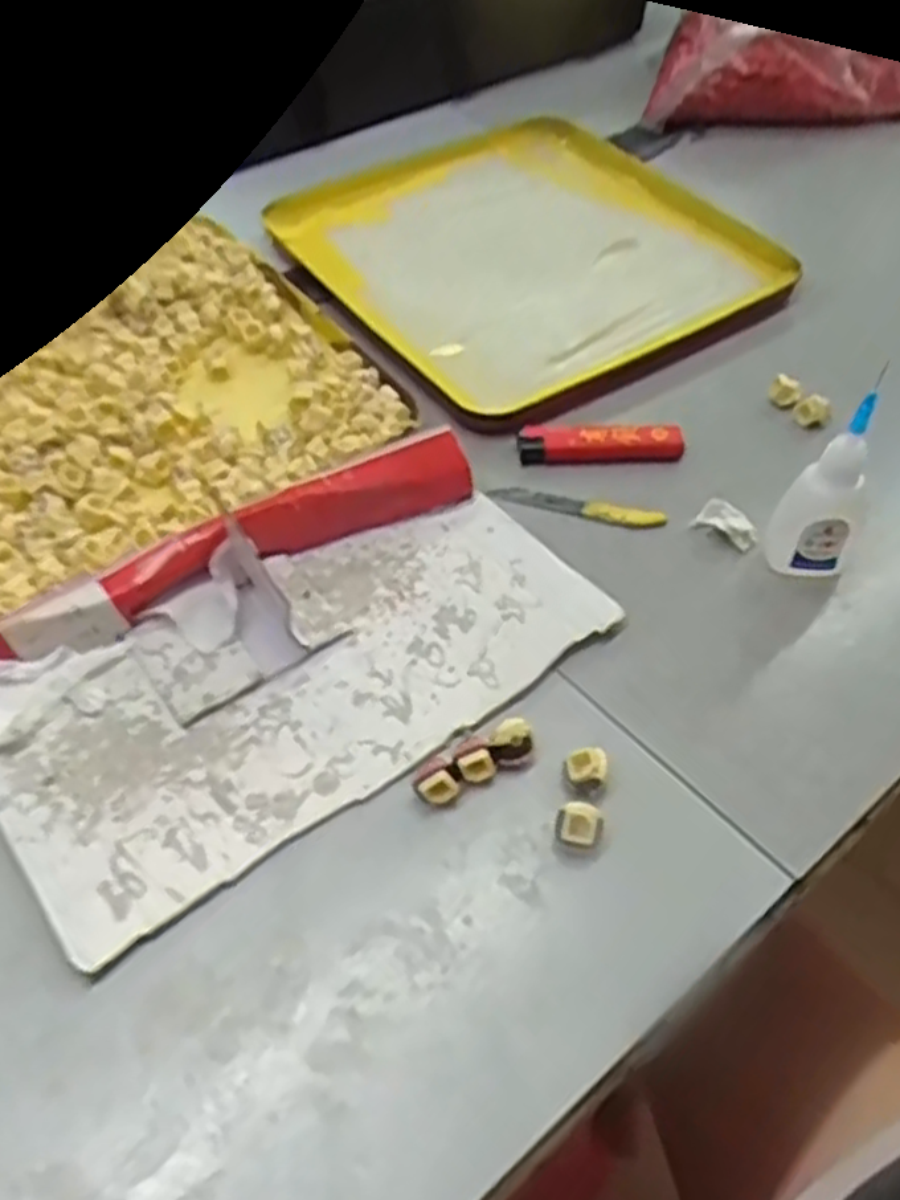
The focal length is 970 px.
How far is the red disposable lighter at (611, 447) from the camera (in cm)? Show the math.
Endpoints: (517, 445), (684, 442)
Actual span ≈ 8.1 cm
Span in pixels = √((684 − 517)² + (445 − 442)²) = 167 px
Distance = focal length × actual span ÷ span in pixels = 970 × 8.1 ÷ 167 = 47.0 cm
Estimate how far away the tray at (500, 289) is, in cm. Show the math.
Endpoints: (264, 212), (800, 276)
Actual span ≈ 32.5 cm
Span in pixels = √((800 − 264)² + (276 − 212)²) = 540 px
Distance = focal length × actual span ÷ span in pixels = 970 × 32.5 ÷ 540 = 58.4 cm
